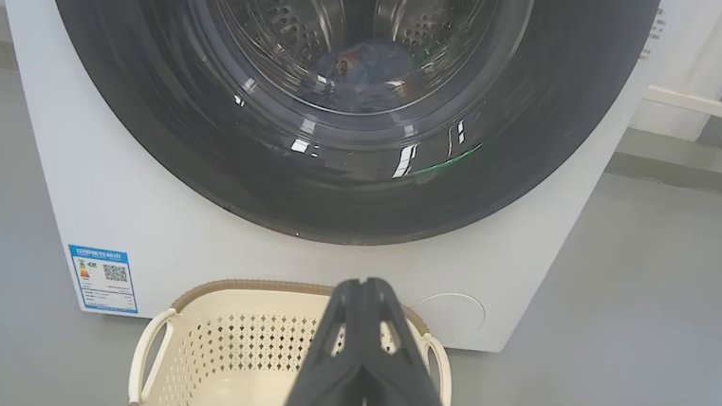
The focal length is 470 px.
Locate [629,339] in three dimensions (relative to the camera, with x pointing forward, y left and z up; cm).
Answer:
(73.9, -44.6, -22.7)

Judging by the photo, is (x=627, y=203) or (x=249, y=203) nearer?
(x=249, y=203)

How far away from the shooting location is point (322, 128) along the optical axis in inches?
18.54

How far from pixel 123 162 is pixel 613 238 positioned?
97.0 cm

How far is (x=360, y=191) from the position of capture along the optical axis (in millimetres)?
455

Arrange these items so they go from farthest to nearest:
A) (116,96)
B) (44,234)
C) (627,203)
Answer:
1. (627,203)
2. (44,234)
3. (116,96)

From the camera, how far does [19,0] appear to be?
1.241 ft

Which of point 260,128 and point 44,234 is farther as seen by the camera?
point 44,234

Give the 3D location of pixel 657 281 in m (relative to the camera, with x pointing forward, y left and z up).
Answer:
(0.894, -0.596, -0.158)

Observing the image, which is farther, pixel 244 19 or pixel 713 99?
pixel 713 99

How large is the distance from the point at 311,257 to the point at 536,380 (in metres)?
0.37

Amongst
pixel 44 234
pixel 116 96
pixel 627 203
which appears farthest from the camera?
pixel 627 203

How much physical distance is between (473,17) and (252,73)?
0.701ft

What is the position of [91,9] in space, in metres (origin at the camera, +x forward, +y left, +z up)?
(0.355, 0.207, 0.149)

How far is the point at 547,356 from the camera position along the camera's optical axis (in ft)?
2.22

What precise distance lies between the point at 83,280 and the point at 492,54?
529mm

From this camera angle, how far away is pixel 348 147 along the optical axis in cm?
46.6

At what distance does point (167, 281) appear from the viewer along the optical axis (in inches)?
22.01

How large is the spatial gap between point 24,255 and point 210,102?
0.46 metres

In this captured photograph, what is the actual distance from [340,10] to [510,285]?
376 millimetres

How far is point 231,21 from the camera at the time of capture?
0.42 m

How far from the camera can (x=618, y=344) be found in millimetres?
726

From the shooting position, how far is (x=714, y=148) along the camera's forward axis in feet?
4.53
